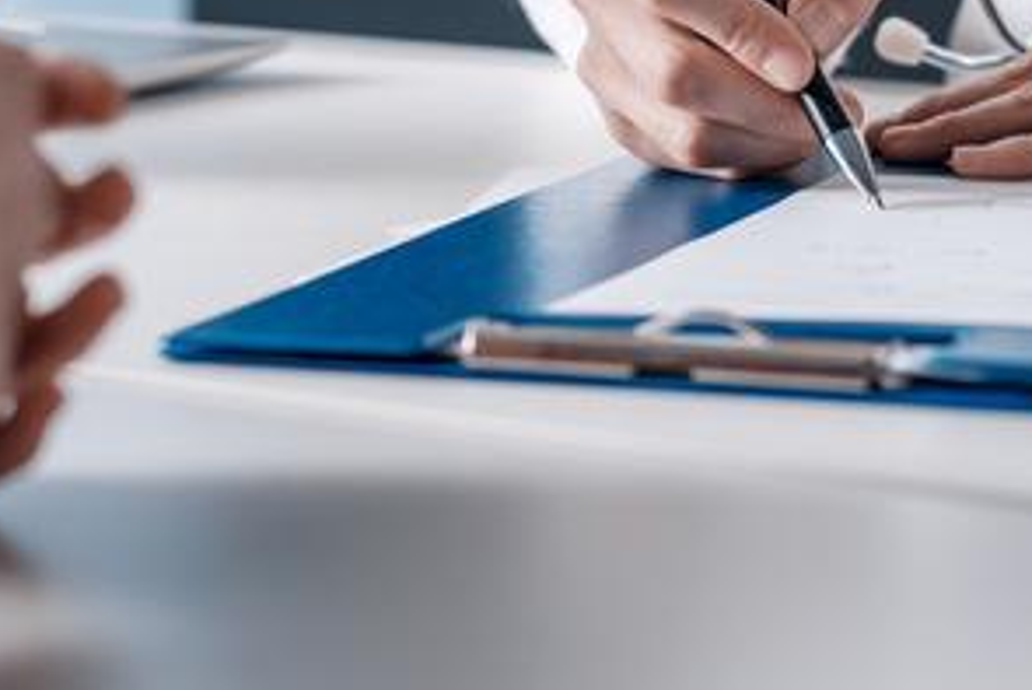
Which one is less deep in the scene, point 778,82 or the blue clipboard? Answer: Looks like the blue clipboard.
Check: the white paper located at 995,253 nearer than 2 m to camera? Answer: Yes.
Give me the range from the camera to the clipboard clip. Give it in meters. Answer: 1.182 m, roughly.
Give the depth of point 519,341 relative to the camera. Give it in meters. Answer: It's roughly 1.198 m from the lens.
Give me the range from the camera to point 869,397. Give it in meters. Answer: About 1.170 m.
